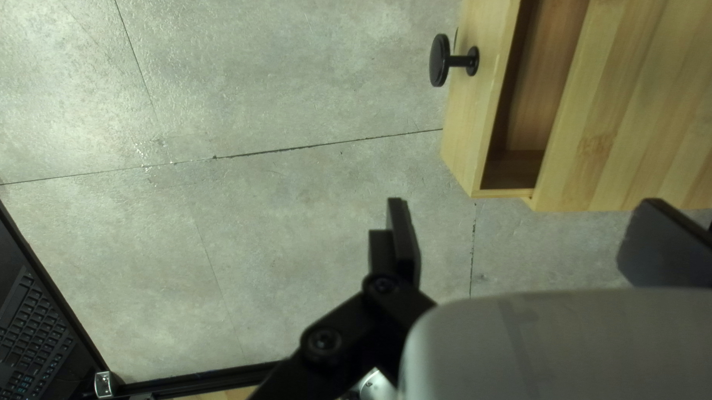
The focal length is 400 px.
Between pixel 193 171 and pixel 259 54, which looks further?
pixel 193 171

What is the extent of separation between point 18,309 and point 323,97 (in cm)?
66.2

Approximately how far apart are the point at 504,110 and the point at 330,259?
0.843 feet

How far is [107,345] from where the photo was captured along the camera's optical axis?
493 millimetres

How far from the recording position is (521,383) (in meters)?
0.064

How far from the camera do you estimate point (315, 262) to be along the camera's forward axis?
46.2 cm

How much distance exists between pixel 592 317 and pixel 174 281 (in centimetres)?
46.1

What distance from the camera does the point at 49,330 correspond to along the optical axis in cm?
68.3

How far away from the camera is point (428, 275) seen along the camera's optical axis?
490mm

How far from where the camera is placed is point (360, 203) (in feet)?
1.403

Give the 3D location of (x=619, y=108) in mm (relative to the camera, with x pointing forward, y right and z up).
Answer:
(218, 146, 51)

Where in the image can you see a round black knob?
(439,61)

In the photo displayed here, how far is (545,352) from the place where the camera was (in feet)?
0.226

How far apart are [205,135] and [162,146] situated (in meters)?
0.042

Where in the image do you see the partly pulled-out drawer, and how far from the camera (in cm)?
[458,126], 27.5 cm

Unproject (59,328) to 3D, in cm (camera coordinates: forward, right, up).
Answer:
(68.1, -51.1, -22.0)

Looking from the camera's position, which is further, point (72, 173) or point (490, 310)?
point (72, 173)

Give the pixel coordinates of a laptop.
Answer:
(33, 341)

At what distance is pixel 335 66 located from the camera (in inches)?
13.89

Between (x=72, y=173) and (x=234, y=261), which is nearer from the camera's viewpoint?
(x=72, y=173)
